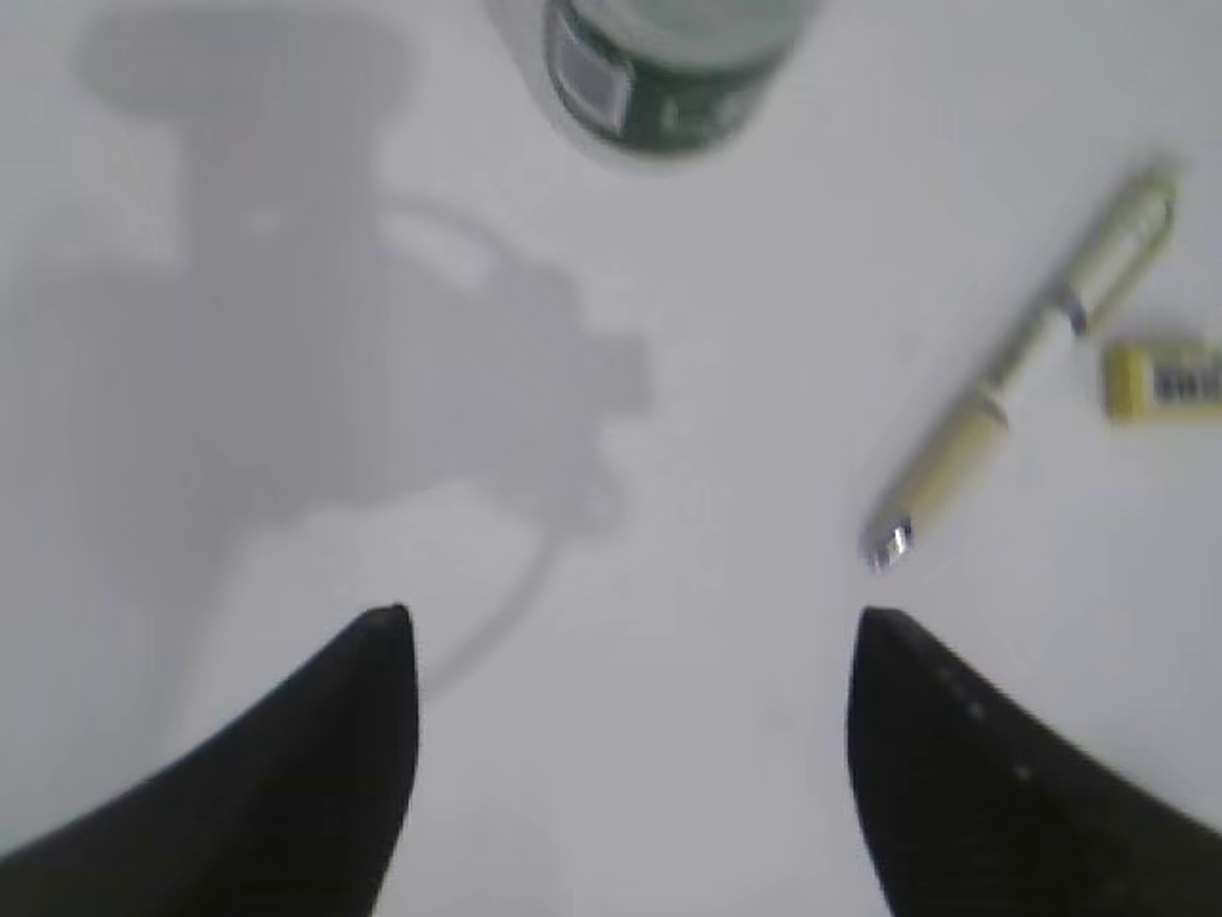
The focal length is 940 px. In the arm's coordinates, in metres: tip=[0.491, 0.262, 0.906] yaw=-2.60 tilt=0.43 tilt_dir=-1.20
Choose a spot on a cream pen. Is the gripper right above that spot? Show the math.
Cream pen: at (1022, 365)
Spot straight below the gripper: (585, 582)
Gap right in the image ≈ 0.117 m
Gap up in the image ≈ 0.058 m
Image right, in the arm's axes = (cos(yaw), sin(yaw)) = (cos(-2.60), sin(-2.60)) = (-0.857, -0.516)
Image up, in the arm's axes = (-sin(yaw), cos(yaw)) = (0.516, -0.857)
Move = gap right × image right + gap up × image up = 0.117 × (-0.857, -0.516) + 0.058 × (0.516, -0.857) = (-0.070, -0.110) m
Target = tip + move = (0.491, 0.262) + (-0.070, -0.110) = (0.421, 0.152) m
Distance to move = √((-0.070)² + (-0.110)²) = 0.130 m
Lined up (within 0.02 m)? 0.130 ≥ 0.02, so no
